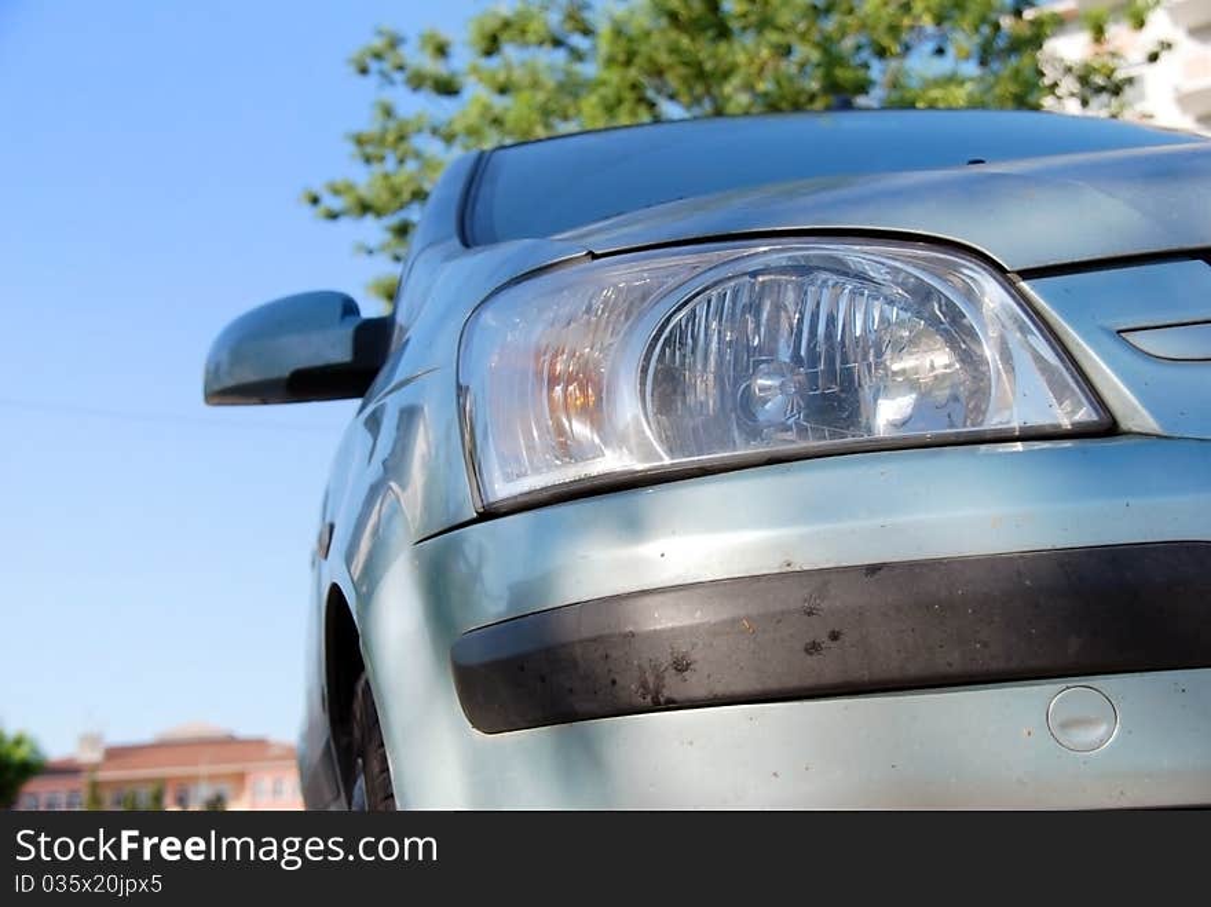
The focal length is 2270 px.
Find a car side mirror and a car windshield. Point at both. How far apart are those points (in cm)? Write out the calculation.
Car side mirror: at (297, 353), depth ≈ 273.9 cm
Car windshield: at (761, 160), depth ≈ 278.9 cm
Offset across the image ≈ 61.1 cm
Depth offset = 278.9 - 273.9 = 5.0 cm
Distance = sqrt(offset across the image^2 + depth offset^2) = sqrt(61.1^2 + 5.0^2) = 61.3 cm
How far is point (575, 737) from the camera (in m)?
1.93
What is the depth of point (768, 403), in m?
2.00
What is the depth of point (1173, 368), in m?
1.95
